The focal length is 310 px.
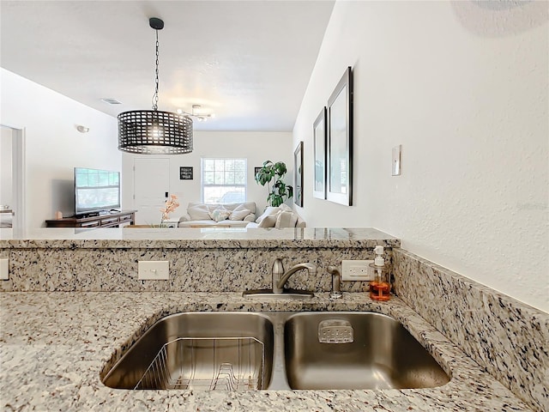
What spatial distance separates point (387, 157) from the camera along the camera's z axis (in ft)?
4.45

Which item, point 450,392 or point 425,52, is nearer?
point 450,392

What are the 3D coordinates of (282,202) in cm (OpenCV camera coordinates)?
(19, -9, 712)

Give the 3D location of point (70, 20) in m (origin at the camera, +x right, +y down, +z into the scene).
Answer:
(-1.81, -1.65, 2.75)

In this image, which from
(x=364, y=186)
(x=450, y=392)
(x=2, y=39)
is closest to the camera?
(x=450, y=392)

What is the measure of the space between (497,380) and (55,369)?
913 mm

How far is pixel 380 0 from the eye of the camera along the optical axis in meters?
1.44

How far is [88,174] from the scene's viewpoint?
5375 millimetres

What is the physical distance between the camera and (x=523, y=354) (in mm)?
571

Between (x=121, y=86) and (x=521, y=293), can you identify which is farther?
(x=121, y=86)

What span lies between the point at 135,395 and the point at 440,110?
1.04 meters

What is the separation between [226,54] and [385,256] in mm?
3077

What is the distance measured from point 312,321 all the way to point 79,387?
673mm

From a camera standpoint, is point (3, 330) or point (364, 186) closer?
point (3, 330)

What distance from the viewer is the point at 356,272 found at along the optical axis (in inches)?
45.7

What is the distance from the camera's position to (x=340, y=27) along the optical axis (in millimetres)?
2289

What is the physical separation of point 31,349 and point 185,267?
51 centimetres

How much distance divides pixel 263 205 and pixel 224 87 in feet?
12.2

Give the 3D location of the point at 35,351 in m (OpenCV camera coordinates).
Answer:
(-0.56, 0.34, 0.72)

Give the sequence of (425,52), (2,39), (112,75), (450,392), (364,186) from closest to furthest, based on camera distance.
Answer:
(450,392) < (425,52) < (364,186) < (2,39) < (112,75)

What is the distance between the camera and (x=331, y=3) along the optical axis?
2490 millimetres

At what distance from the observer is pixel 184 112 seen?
18.6 feet

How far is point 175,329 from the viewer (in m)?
1.03
